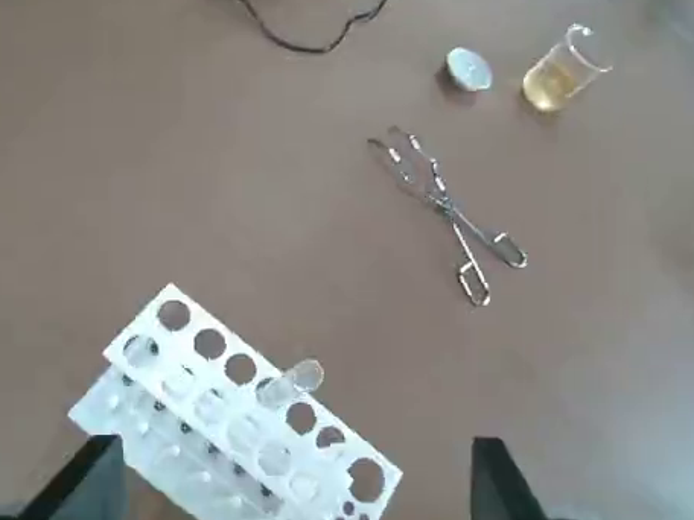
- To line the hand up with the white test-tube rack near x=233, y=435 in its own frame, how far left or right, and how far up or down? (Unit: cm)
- Move the gripper 6.3 centimeters to the left and 10.2 centimeters down.
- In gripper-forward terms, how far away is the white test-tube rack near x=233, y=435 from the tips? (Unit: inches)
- About 9.1 inches, forward only.
